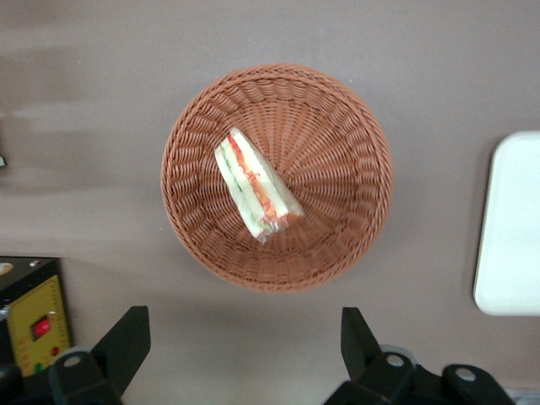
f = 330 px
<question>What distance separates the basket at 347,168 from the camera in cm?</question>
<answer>In camera coordinates, the basket at 347,168 has a depth of 44.3cm.</answer>
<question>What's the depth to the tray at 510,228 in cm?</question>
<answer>Looking through the camera, the tray at 510,228 is about 46.3cm away.</answer>
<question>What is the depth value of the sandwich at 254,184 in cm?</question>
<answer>Relative to the camera, the sandwich at 254,184 sits at a depth of 37.0cm.</answer>
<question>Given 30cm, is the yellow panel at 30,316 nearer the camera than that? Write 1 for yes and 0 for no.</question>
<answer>0</answer>
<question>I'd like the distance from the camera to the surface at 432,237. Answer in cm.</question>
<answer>The estimated depth of the surface at 432,237 from the camera is 47.6cm.</answer>
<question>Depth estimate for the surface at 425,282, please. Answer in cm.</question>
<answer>The z-distance from the camera to the surface at 425,282 is 49.4cm.</answer>
